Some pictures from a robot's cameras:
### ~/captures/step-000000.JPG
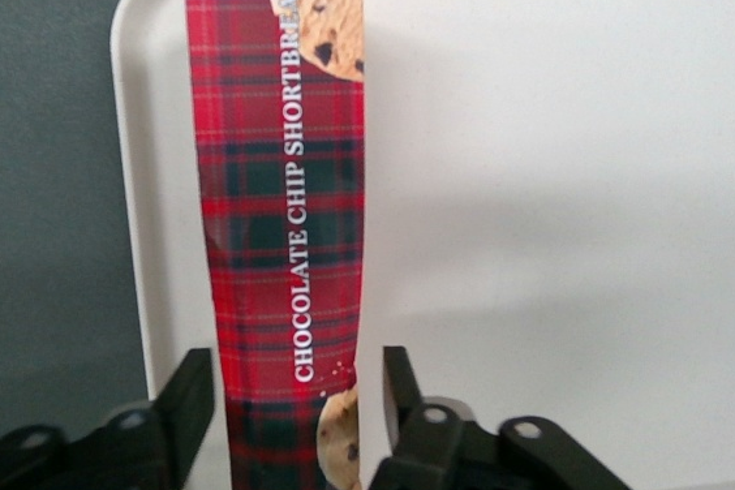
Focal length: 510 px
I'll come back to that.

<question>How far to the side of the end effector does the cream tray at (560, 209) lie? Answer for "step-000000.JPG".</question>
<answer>Centering the tool tip on the cream tray at (560, 209) calls for a sideways translation of 112 mm right.</answer>
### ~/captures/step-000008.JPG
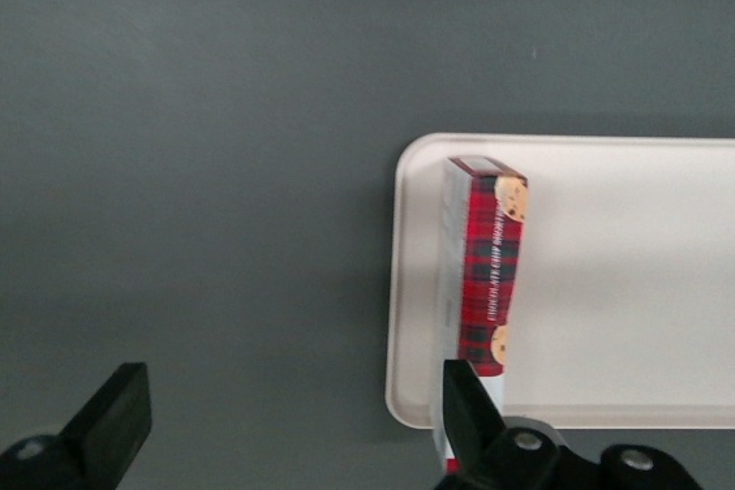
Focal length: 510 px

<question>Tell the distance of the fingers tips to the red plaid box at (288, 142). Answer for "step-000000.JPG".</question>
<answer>Distance from the claw tips to the red plaid box at (288, 142) is estimated at 80 mm.</answer>
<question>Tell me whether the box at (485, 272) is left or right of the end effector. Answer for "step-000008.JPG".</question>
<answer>The lateral correction needed for the box at (485, 272) is to the right.</answer>
